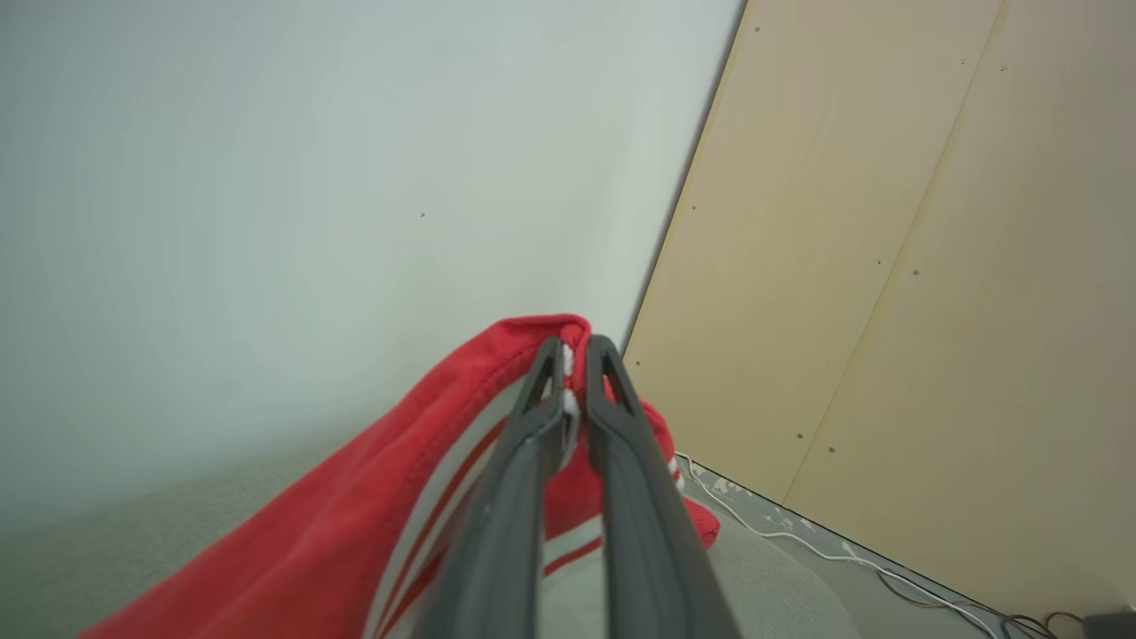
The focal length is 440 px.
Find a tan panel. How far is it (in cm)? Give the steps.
Pixel: (887, 223)
Edges: (688, 175), (897, 254)
Span in pixels = √((897 - 688)² + (254 - 175)²) = 223 px
True span ≈ 41.2 cm
Distance from the camera = focal length · true span / span in pixels = 440 · 41.2 / 223 = 81.3 cm
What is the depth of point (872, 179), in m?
0.771
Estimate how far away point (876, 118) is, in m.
0.764
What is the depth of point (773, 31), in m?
0.828
